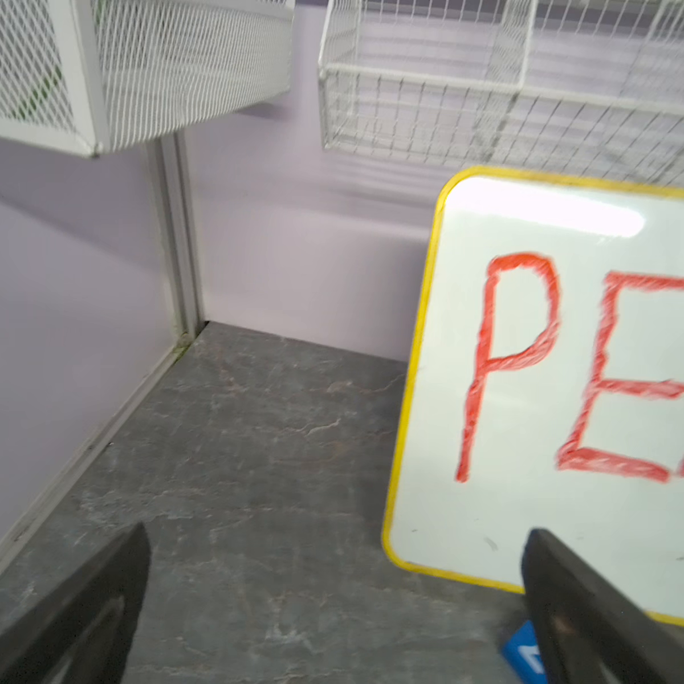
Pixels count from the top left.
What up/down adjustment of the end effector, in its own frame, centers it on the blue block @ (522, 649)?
Down: 0.206 m
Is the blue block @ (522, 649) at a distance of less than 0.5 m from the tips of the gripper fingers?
Yes
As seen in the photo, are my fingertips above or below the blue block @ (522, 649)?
Above
